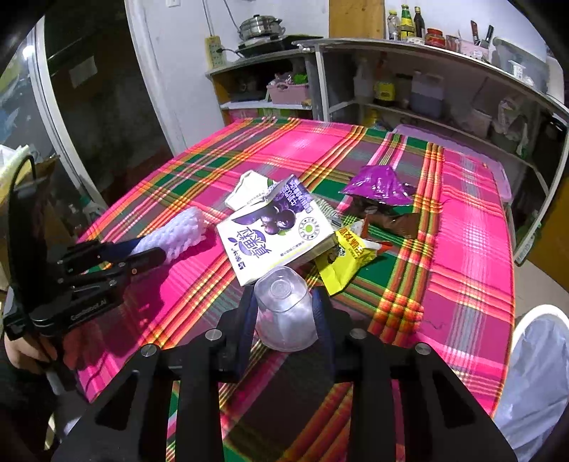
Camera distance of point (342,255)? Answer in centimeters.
15.6 cm
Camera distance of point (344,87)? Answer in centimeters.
84.1 cm
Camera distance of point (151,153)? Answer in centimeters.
237.8 cm
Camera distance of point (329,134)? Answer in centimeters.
35.7 cm
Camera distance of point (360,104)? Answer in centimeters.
100.3 cm
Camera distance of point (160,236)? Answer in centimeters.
17.6 cm
